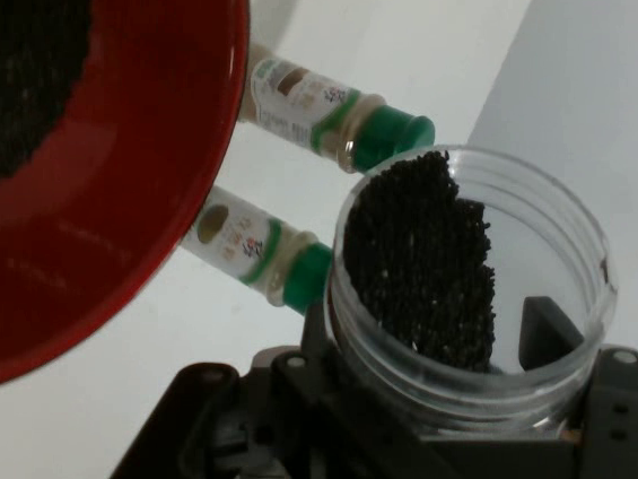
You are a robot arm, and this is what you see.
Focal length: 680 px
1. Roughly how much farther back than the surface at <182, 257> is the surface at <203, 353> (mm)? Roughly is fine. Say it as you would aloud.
seventy millimetres
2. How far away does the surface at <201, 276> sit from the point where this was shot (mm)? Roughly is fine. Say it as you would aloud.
three hundred ninety-six millimetres
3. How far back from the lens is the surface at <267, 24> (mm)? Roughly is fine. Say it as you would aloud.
three hundred forty-four millimetres
